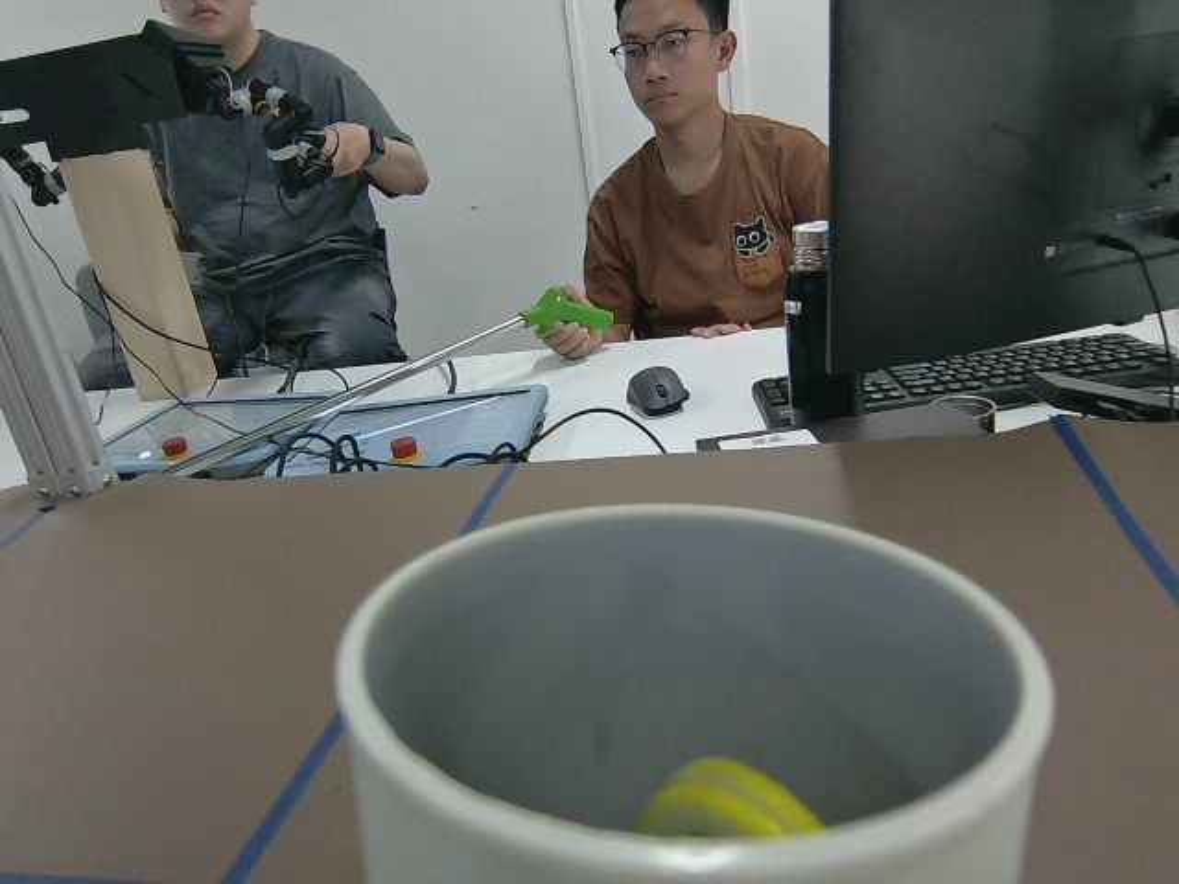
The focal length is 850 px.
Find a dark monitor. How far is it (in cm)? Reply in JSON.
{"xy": [1004, 129], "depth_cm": 61.0}
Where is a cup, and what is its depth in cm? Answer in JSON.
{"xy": [566, 654], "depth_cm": 14.4}
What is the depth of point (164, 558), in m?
0.613
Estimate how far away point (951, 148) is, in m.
0.609
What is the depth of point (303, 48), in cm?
173.4
